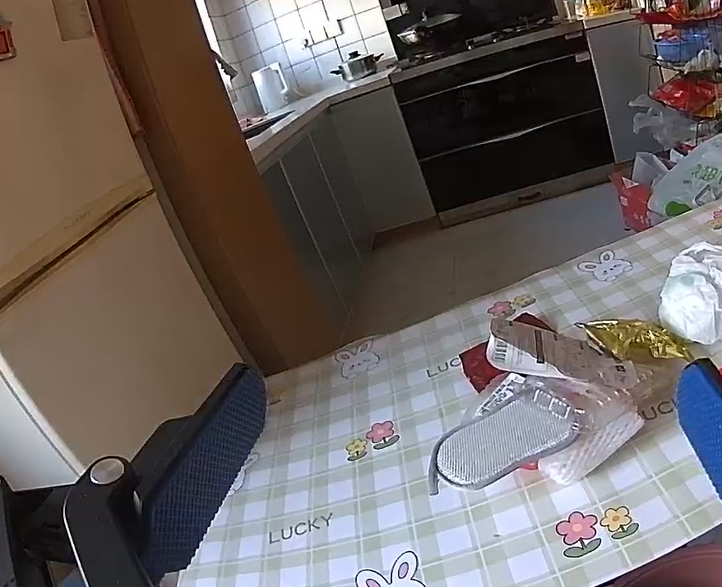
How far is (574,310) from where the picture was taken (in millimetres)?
750

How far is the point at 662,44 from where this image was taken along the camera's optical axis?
54.57 inches

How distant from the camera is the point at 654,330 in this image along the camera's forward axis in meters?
0.55

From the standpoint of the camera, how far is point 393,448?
2.188 feet

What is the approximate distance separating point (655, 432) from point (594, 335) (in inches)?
5.71

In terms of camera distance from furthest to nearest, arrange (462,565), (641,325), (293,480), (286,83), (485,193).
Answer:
(286,83)
(485,193)
(293,480)
(641,325)
(462,565)

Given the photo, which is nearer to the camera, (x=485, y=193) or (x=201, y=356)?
(x=201, y=356)

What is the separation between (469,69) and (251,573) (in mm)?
2099

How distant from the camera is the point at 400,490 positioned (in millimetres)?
597

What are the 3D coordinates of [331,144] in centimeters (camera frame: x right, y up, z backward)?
(-14.2, 65.3, -218.2)

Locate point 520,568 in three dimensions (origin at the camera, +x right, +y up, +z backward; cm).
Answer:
(14.2, -28.2, -43.7)

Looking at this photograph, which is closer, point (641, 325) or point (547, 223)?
point (641, 325)

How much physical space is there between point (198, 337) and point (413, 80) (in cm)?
164.4

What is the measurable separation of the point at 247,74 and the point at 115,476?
3032 mm

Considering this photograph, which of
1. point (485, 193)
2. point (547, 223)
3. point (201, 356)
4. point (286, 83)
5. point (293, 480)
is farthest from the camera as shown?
point (286, 83)

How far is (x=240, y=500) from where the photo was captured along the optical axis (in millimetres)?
685

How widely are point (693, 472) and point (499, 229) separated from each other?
1.89 meters

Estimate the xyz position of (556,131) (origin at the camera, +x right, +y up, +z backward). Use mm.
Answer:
(894, 748, -2131)

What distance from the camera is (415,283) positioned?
2096 mm

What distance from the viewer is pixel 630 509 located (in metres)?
0.43

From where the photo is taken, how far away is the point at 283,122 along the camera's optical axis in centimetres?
178.0

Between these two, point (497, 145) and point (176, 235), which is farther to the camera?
point (497, 145)

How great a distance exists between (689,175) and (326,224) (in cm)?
131.4
